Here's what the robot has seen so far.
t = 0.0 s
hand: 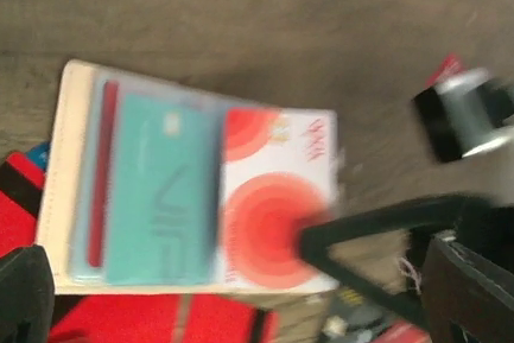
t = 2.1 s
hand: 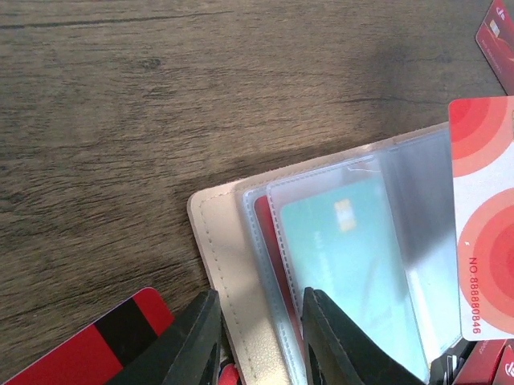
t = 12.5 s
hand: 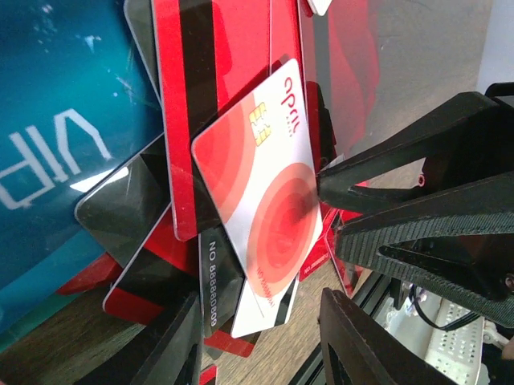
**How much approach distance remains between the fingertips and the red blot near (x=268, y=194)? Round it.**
3 centimeters

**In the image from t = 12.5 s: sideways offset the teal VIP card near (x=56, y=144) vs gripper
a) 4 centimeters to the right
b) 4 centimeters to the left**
b)

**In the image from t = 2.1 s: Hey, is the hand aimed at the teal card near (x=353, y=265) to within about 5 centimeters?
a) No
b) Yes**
b)

